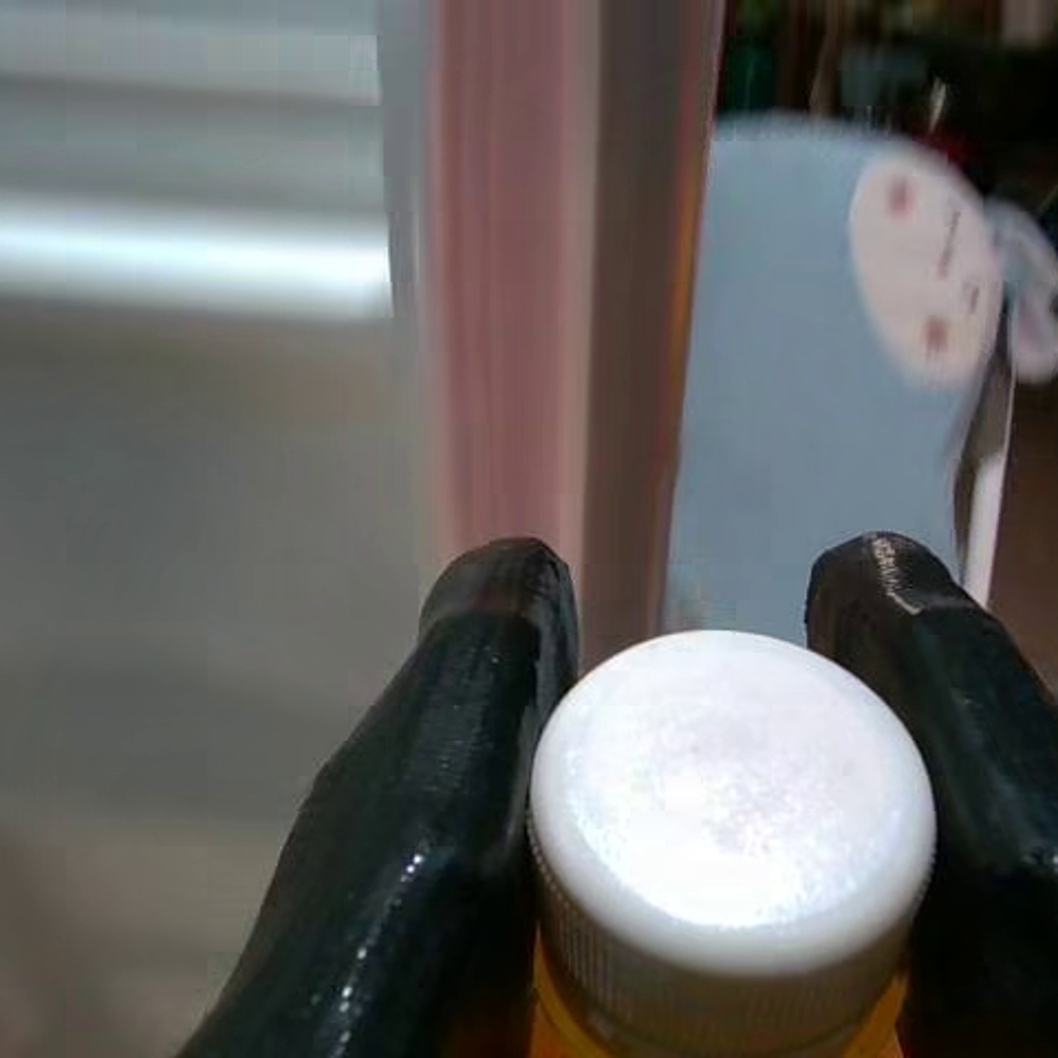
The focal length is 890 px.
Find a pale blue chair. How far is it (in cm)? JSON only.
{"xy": [829, 375], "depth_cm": 59.3}
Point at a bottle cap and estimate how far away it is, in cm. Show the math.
Position in the image: (732, 807)
Edge pixels: (534, 844), (935, 844)
Span in the image = 935 - 534 = 401 px
Actual span ~ 2.7 cm
Distance from the camera = focal length * actual span / span in the image = 890 * 2.7 / 401 = 6.0 cm
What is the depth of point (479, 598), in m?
0.08
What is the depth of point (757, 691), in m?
0.07
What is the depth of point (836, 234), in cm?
58.8
